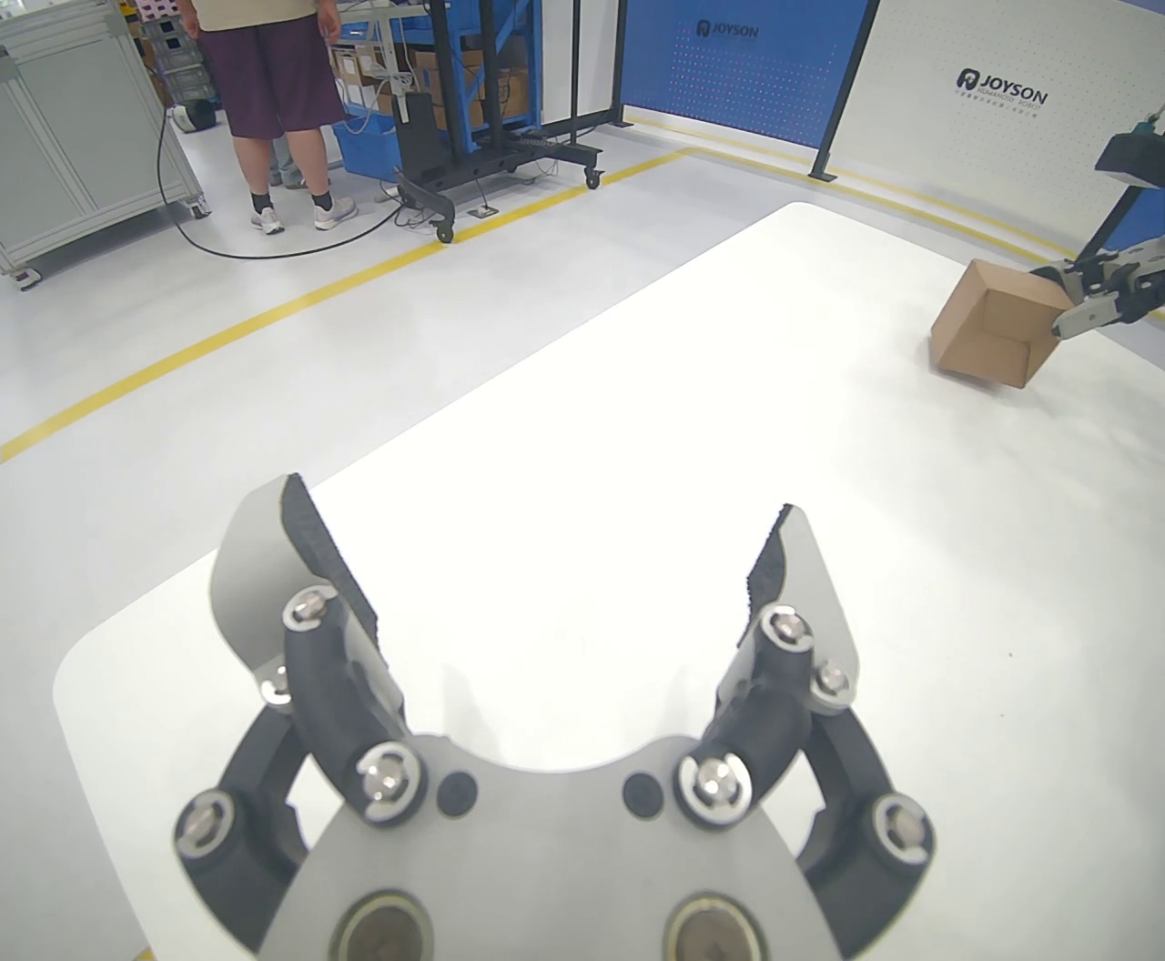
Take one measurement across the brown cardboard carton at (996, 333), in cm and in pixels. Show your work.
Physical size ≈ 10.2 cm
Edge pixels: (983, 379), (1016, 270)
Size in the image = sqrt((1016 - 983)^2 + (379 - 270)^2) = 114 px
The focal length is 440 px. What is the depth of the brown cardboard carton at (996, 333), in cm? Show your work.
Distance from the camera = focal length * physical size / size in the image = 440 * 10.2 / 114 = 39.4 cm
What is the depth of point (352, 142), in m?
2.324
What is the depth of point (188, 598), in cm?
25.3
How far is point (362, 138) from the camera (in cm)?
226.2
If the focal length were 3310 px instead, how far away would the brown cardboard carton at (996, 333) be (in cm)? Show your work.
Distance from the camera = focal length * physical size / size in the image = 3310 * 10.2 / 114 = 296.2 cm
